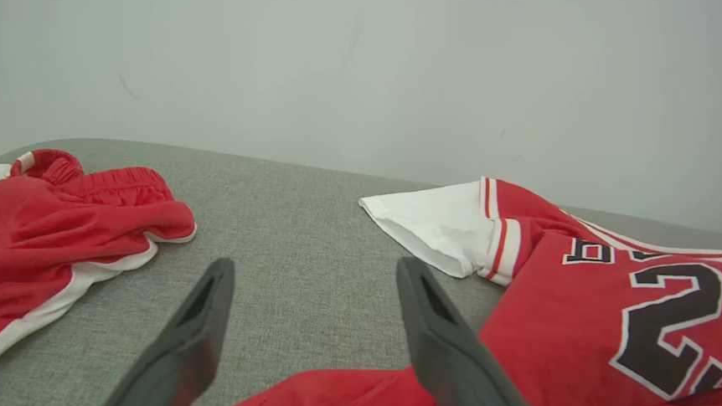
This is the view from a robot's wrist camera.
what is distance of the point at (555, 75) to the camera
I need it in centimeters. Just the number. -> 59.0
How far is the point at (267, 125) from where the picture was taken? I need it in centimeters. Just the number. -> 58.7
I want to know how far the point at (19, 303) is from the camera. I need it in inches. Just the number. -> 6.6
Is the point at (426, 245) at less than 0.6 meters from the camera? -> yes
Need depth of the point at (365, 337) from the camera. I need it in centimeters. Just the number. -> 21.7
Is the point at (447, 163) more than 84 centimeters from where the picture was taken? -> no
